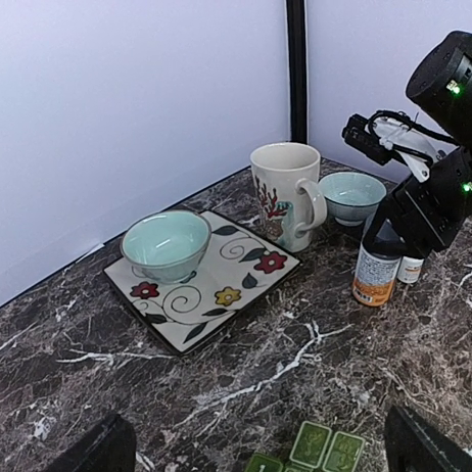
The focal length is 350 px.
True or false: from the camera, it is false that the mug is left of the small white bottle located at (x=410, y=268)?
[A] true
[B] false
Answer: B
To keep a tool well away from the small white bottle located at (x=410, y=268), on which side of the mug should it wait, left or right in the image?
[A] left
[B] right
Answer: A
